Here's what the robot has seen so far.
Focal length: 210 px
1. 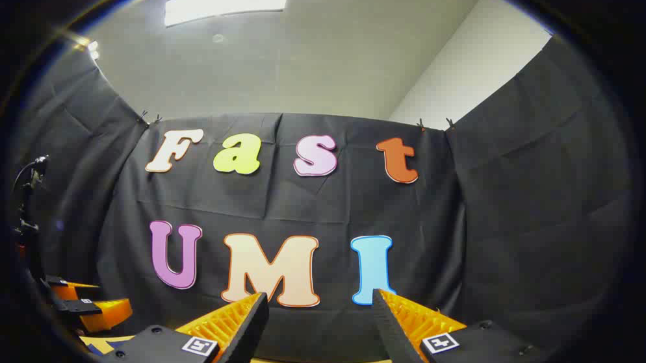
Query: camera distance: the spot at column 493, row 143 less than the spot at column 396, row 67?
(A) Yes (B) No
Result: A
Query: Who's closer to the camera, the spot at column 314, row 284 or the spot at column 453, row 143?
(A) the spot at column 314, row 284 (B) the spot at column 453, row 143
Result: A
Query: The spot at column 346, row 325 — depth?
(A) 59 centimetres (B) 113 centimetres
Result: A
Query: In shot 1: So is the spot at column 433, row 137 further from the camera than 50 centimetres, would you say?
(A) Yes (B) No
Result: A
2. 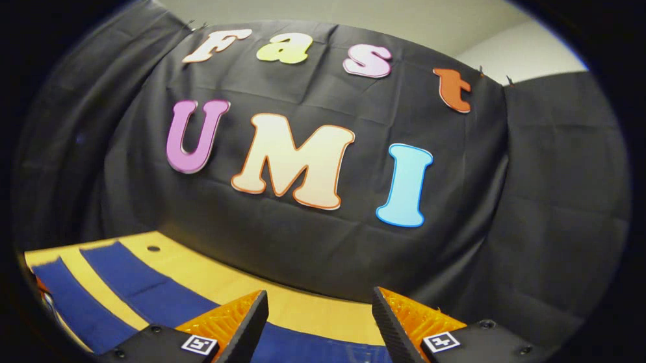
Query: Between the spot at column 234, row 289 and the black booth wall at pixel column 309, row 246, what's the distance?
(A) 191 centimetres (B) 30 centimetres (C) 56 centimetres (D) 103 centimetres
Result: B
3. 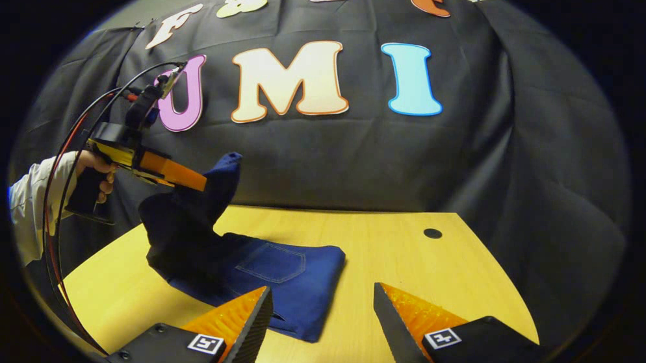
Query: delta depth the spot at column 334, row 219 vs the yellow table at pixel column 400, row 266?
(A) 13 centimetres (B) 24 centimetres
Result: B
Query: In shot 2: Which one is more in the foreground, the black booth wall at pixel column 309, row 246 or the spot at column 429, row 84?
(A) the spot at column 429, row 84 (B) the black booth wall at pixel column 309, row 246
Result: B
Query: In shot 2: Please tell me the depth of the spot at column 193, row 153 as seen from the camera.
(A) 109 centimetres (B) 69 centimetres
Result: B
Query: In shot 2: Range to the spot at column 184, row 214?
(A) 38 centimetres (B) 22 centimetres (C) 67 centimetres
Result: C
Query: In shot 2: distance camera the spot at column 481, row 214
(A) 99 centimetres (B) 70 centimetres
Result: B
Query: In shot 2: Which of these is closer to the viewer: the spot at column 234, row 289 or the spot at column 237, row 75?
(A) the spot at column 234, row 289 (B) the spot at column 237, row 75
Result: A
